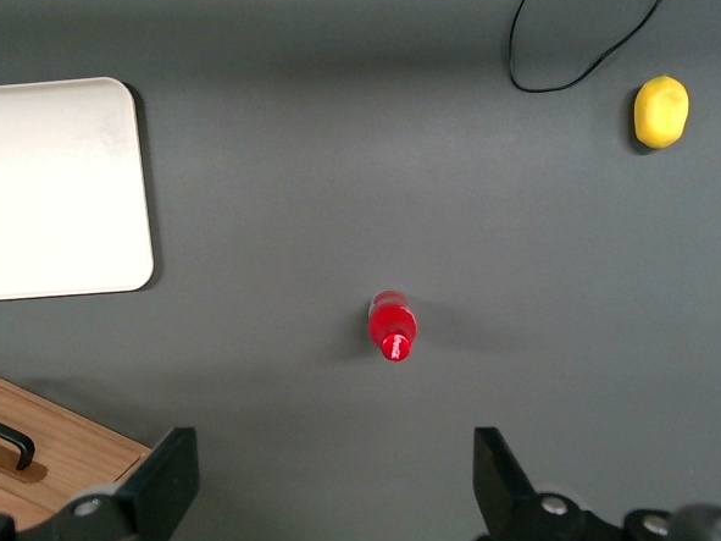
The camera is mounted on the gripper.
nearer the camera? the spot at column 9, row 473 or the spot at column 67, row 313
The spot at column 9, row 473 is closer.
Calculate the distance from the spot at column 9, row 473 to the spot at column 532, row 191.
Estimated: 678mm.
Give me the depth of the spot at column 532, row 191.
It's about 597mm away.
